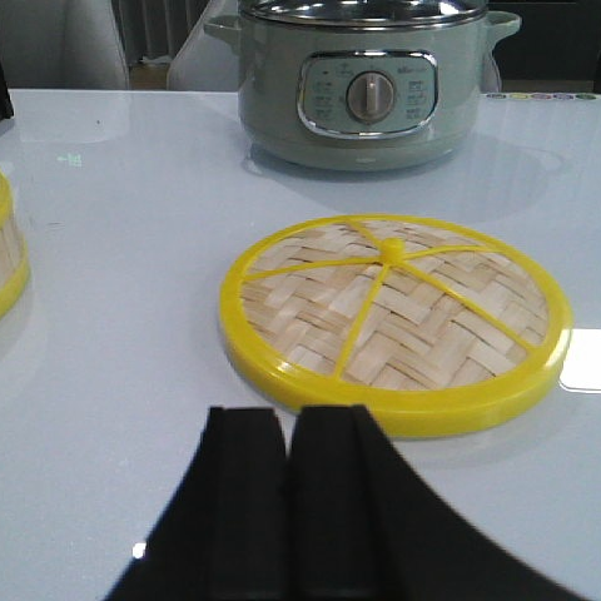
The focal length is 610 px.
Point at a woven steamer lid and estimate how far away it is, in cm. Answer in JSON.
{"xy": [420, 319], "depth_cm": 35.3}
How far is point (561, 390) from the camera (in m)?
0.351
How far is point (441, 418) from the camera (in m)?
0.311
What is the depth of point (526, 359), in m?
0.339
